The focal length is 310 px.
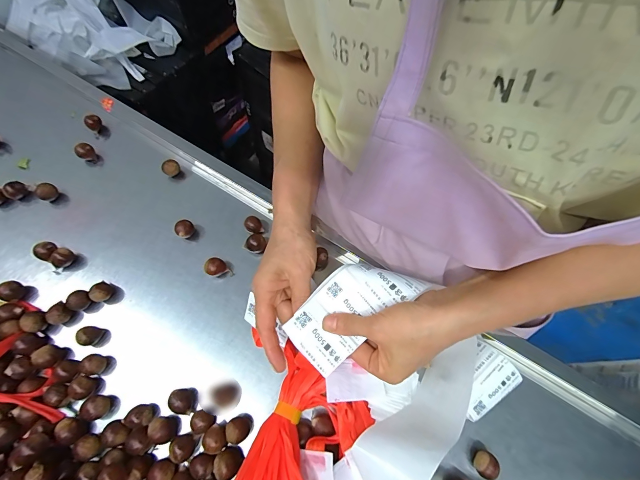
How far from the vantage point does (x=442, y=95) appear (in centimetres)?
16.5

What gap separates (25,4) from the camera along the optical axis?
2.687ft

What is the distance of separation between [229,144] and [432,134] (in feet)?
4.070

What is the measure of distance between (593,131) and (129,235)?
458 millimetres

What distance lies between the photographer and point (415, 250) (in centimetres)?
30.1

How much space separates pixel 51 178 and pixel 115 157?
0.275 feet

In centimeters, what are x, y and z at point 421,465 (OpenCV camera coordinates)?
(8.0, 17.8, 24.3)

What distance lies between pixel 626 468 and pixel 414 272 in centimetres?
30.3

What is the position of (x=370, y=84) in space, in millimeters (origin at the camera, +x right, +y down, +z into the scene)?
(31, -96, 192)

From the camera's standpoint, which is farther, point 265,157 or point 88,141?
point 265,157

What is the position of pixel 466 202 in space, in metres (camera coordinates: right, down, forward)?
(0.086, -0.022, 0.183)

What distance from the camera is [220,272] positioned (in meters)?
0.375

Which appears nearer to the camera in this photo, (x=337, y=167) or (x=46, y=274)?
(x=337, y=167)

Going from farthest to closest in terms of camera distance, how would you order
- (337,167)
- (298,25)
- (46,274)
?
(46,274) → (337,167) → (298,25)

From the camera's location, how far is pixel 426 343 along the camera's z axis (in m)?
0.241

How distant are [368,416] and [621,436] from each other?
277mm

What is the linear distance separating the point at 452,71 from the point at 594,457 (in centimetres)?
41.7

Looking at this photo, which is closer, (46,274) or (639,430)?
(639,430)

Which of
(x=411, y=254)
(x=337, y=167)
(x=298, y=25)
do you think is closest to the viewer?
(x=298, y=25)

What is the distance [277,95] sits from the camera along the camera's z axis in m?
0.353

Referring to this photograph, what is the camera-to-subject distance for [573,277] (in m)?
0.230

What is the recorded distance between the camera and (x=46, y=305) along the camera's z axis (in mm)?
388

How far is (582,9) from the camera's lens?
0.397 ft
